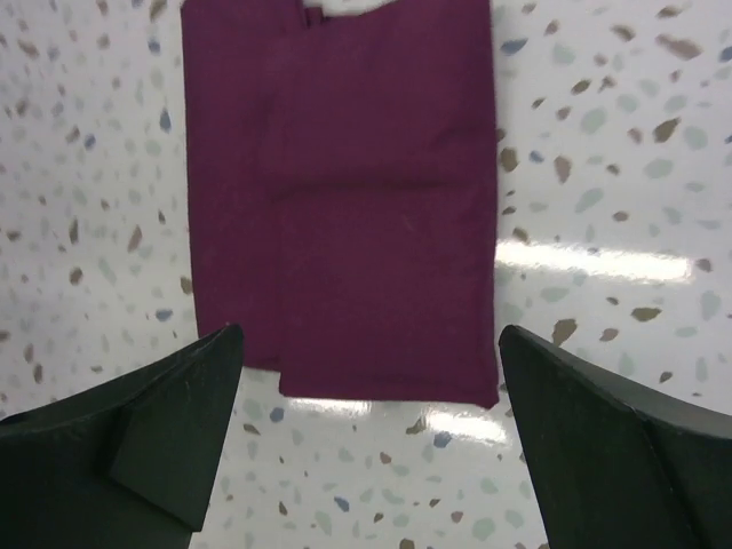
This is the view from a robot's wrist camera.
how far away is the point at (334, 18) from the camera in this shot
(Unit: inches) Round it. 15 inches
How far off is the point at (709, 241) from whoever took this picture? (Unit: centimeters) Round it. 32 centimeters
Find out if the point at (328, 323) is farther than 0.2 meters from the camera yes
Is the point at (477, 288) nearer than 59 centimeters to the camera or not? yes
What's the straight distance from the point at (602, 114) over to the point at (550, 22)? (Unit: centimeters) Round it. 8 centimeters
